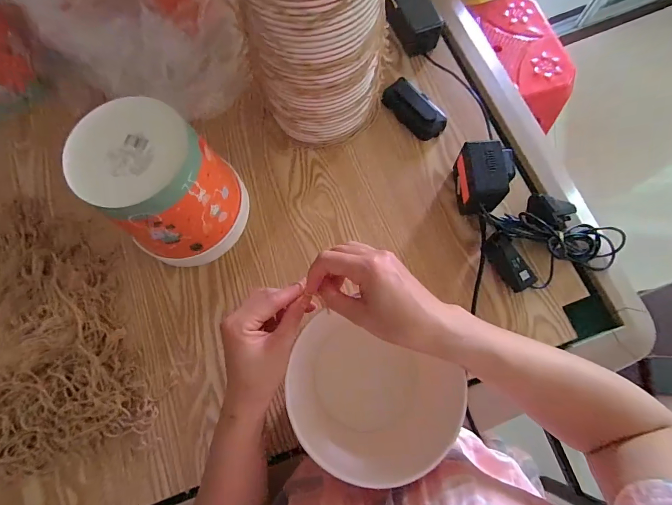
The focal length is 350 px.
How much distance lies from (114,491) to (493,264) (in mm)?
543

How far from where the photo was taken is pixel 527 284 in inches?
17.29

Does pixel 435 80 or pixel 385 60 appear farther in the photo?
pixel 435 80

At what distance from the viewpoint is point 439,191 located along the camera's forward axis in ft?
1.673

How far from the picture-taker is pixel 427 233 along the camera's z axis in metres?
0.492

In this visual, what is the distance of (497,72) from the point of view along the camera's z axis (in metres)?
0.572

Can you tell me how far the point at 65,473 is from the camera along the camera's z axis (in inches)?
16.18

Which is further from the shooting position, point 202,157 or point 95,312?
point 95,312

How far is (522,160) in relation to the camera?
0.525 m

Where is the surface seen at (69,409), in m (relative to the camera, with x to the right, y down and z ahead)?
(-0.312, 0.184, 0.407)

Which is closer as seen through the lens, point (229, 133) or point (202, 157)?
point (202, 157)

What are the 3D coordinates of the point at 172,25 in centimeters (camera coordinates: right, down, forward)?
(-23.3, -32.3, 49.6)

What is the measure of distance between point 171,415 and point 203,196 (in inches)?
10.79

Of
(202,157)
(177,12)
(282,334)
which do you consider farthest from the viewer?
(177,12)

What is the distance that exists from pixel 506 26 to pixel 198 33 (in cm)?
70.7

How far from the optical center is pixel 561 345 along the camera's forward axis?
0.447 metres

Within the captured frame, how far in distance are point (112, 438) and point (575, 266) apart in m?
0.627

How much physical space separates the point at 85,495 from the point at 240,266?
1.048ft

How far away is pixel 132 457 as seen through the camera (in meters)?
0.420

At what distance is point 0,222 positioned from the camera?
1.605 feet

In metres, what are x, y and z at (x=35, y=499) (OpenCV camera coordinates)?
(-0.352, 0.289, 0.408)

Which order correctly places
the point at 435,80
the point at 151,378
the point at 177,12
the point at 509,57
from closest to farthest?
the point at 151,378, the point at 177,12, the point at 435,80, the point at 509,57

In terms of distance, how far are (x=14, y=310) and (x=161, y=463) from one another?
259 mm
